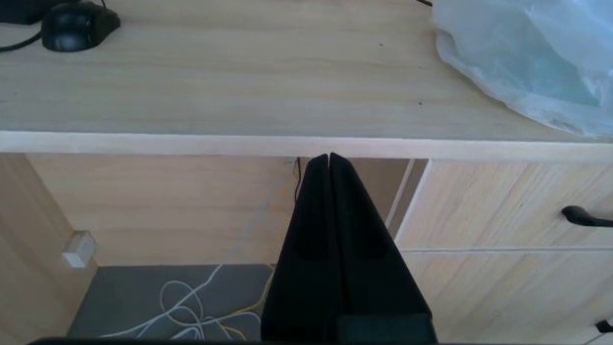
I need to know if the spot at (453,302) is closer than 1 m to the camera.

Yes

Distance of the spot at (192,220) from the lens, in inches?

42.3

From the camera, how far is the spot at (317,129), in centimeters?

27.7

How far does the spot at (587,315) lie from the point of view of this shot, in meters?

0.551

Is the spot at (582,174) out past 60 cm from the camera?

No

